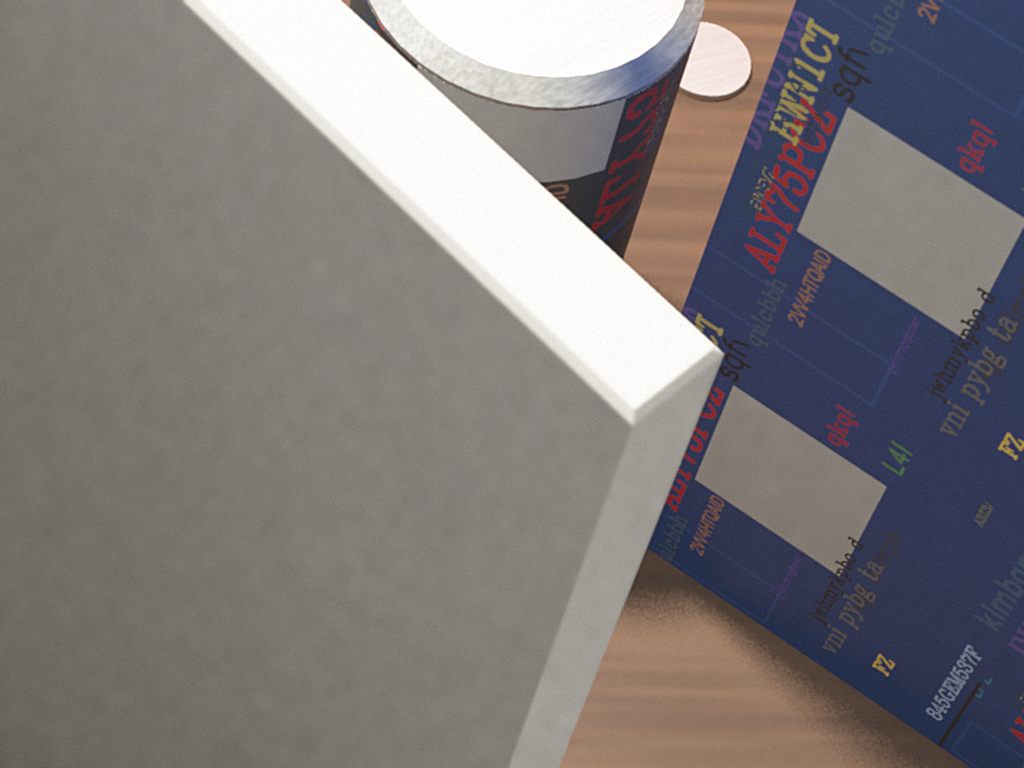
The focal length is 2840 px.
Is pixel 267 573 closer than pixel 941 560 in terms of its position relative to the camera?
Yes

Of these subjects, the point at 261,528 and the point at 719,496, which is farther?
the point at 719,496

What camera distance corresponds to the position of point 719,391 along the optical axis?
55.2cm

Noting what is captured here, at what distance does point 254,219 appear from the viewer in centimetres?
33.1

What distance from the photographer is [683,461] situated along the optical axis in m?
0.576

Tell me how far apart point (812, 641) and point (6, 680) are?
177 mm

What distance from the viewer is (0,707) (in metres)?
0.515

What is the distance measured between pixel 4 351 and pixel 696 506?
0.206 meters

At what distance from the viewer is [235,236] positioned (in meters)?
0.337

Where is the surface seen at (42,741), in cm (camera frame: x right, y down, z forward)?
(-8.4, 6.4, 50.8)

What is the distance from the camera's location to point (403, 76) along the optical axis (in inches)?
12.29

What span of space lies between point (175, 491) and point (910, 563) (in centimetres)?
20.2

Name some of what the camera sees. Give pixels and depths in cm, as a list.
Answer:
- coin (715, 65): 68.0 cm

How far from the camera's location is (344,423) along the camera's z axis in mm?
344

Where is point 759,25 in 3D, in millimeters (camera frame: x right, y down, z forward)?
(60, -87, 692)

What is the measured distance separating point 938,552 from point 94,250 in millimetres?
228

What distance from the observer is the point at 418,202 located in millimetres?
303

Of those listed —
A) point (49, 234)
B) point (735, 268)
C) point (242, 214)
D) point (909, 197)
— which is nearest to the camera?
point (242, 214)
